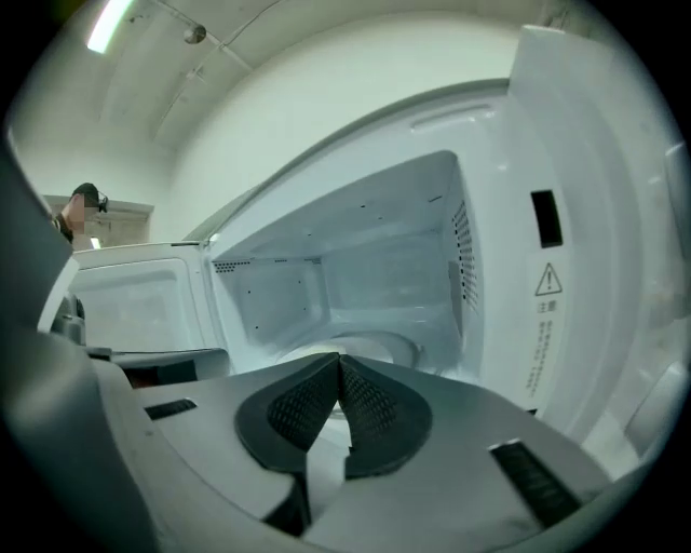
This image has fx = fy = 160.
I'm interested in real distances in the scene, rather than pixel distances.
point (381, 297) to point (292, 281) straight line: 0.21 m
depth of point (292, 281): 0.36 m
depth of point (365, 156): 0.07 m
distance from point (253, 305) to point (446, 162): 0.31 m
